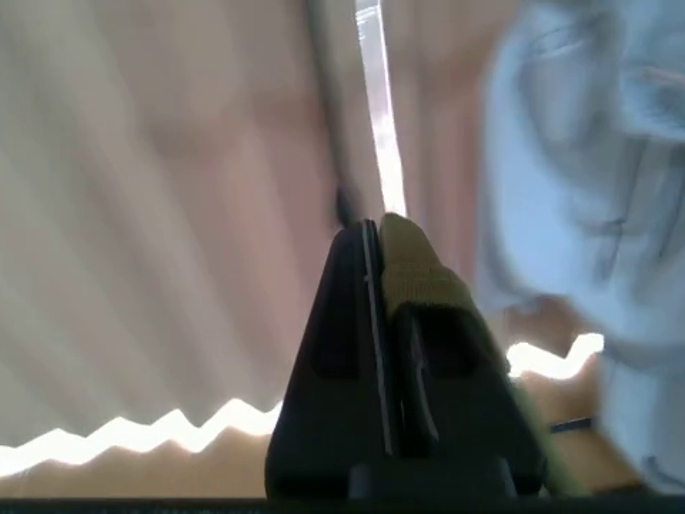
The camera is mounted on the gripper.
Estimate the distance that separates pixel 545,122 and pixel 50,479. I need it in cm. ~143.5 centimeters
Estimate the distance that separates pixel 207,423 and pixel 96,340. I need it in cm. ~40.8 centimeters
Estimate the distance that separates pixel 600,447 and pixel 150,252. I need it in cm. ~107.1 centimeters
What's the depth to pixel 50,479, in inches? ~48.0 inches
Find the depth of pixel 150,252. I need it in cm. ~86.9 centimeters
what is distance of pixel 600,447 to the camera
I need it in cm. ~105.8 centimeters
